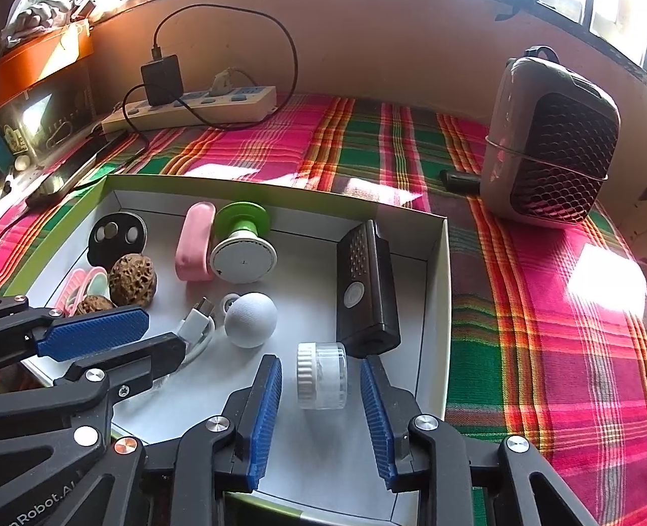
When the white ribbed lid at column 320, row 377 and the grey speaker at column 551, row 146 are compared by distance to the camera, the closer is the white ribbed lid.
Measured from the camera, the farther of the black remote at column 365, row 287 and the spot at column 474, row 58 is the spot at column 474, row 58.
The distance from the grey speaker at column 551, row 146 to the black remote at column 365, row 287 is 16.6cm.
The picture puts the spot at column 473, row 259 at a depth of 18.7cm.
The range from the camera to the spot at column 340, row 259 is 16.1cm.
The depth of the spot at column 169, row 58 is 30.3cm.
